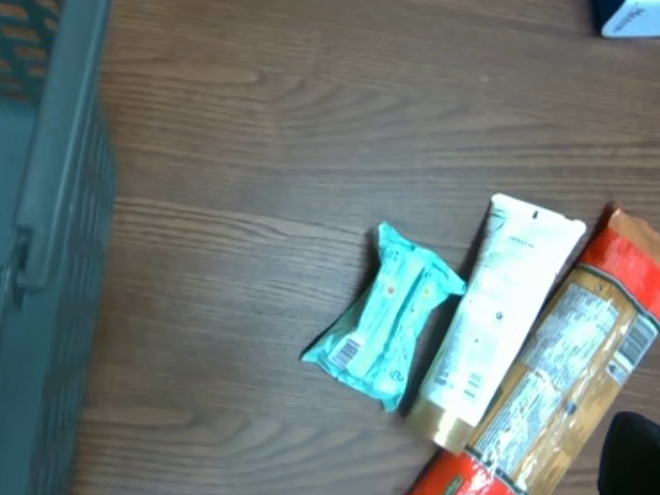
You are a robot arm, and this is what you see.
For the fingers to line up with the tube at x=532, y=235, the hand should shift 195 mm right.
The tube at x=532, y=235 appears at a camera distance of 463 mm.
The range from the camera to the teal packet at x=363, y=351 is 443 mm.
Horizontally, the teal packet at x=363, y=351 is offset from the gripper to the right.
